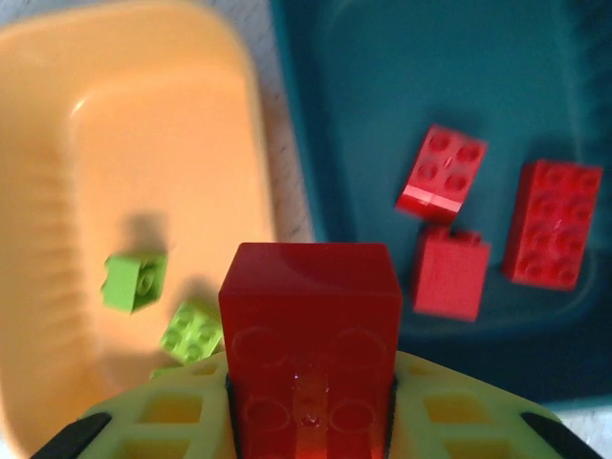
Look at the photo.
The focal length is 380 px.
Query: I'd like to know the width of the green stud brick at (132, 286). In millimeters, please.
Result: Somewhere near 35 millimetres.
Query: The small red lego at (449, 158): how wide in millimeters?
Result: My estimate is 31 millimetres.
Query: Estimate the actual length of the small red lego at (449, 158). In millimeters, please.
Result: close to 49 millimetres
Query: Estimate the distance that separates the green stud brick at (132, 286) and the small red lego at (449, 158). In millimeters, please.
Result: It comes to 190 millimetres.
